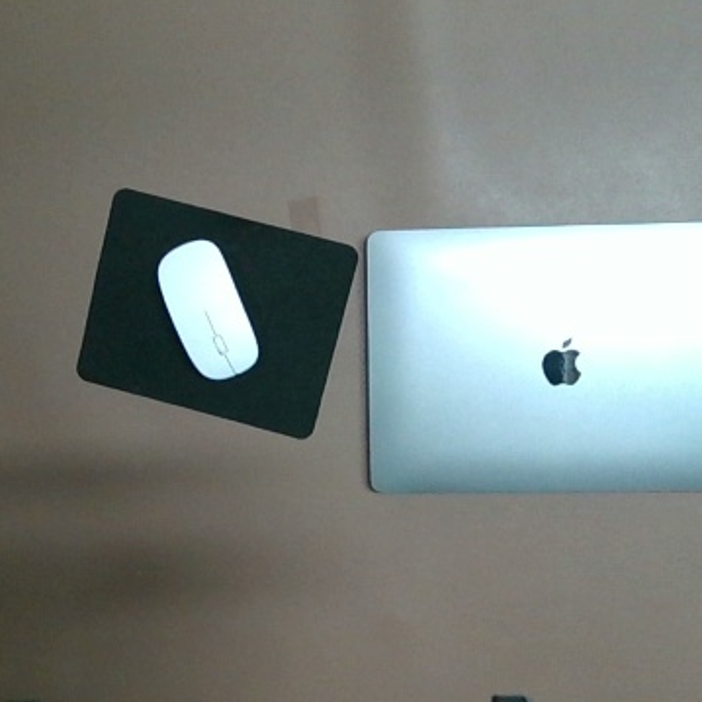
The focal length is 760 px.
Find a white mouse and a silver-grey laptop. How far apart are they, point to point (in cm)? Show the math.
White mouse: pixel (192, 274), depth ≈ 59.9 cm
Silver-grey laptop: pixel (571, 356), depth ≈ 59.5 cm
Offset in the image plane ≈ 30.6 cm
Depth offset = 59.9 - 59.5 = 0.4 cm
Total distance = √(offset in the image plane² + depth offset²) = √(30.6² + 0.4²) = 30.6 cm
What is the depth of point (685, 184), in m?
0.578
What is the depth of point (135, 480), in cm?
64.5
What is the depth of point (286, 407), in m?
0.625
